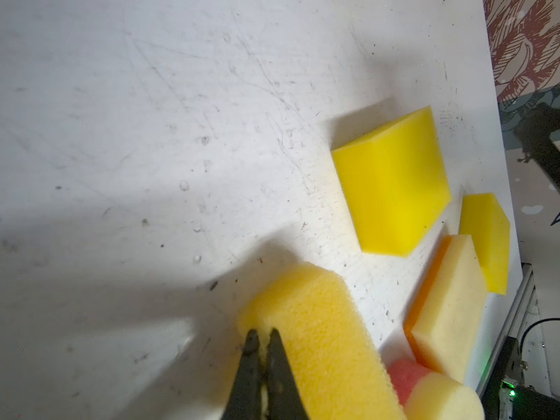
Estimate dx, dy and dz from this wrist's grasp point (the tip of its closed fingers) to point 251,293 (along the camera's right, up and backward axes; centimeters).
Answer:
(-0.5, 1.2, -1.8)

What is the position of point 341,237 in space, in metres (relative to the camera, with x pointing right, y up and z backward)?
(0.039, -0.016, -0.155)

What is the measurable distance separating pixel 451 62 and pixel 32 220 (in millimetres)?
406

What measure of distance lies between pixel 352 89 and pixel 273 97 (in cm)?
7.4

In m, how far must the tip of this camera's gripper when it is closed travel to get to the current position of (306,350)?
0.019

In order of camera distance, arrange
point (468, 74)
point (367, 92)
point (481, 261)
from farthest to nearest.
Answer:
point (468, 74) → point (481, 261) → point (367, 92)

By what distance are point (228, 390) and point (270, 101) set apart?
0.130 metres

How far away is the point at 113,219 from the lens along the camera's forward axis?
0.078 metres

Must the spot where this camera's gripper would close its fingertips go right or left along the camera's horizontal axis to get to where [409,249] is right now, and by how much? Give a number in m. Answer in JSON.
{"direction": "right", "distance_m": 0.086}

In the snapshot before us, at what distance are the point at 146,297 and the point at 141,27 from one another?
0.317 feet

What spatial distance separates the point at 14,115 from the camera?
63 millimetres

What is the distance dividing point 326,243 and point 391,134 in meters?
0.070

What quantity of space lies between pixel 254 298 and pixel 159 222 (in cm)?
5.5

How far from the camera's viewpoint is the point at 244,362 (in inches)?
2.98

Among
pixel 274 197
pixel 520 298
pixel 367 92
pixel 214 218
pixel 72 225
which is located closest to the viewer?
pixel 72 225

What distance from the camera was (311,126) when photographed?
0.464 feet

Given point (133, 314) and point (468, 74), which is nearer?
point (133, 314)

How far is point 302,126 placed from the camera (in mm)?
137

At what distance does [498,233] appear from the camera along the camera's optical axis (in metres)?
0.277

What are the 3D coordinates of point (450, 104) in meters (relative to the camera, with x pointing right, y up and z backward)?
(0.198, 0.116, -0.291)

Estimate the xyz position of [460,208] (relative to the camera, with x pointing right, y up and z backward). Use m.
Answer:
(0.206, 0.002, -0.290)

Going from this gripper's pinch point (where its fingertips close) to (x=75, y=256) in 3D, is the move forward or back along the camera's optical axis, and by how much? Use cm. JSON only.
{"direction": "back", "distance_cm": 2.3}

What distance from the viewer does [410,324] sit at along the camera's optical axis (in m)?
0.197

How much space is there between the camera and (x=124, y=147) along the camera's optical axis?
0.081 m

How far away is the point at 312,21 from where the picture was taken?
0.481 ft

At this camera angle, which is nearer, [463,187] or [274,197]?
[274,197]
